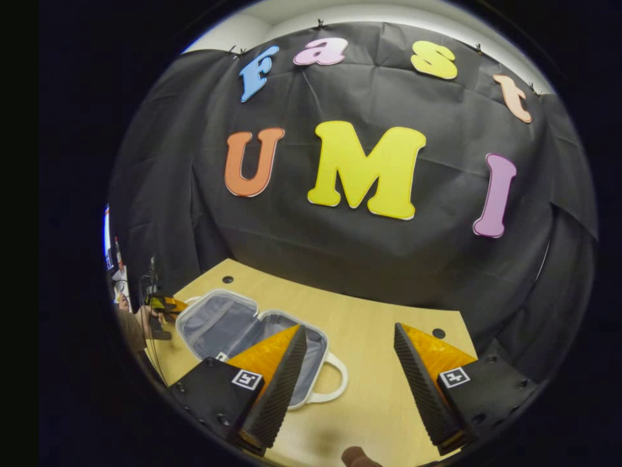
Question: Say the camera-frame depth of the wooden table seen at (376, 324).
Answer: About 0.605 m from the camera.

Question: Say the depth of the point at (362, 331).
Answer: About 0.578 m from the camera.

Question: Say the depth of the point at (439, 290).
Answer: About 0.624 m from the camera.

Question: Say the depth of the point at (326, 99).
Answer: About 0.620 m from the camera.

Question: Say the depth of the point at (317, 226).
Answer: About 0.738 m from the camera.

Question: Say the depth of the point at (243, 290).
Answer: About 0.768 m from the camera.

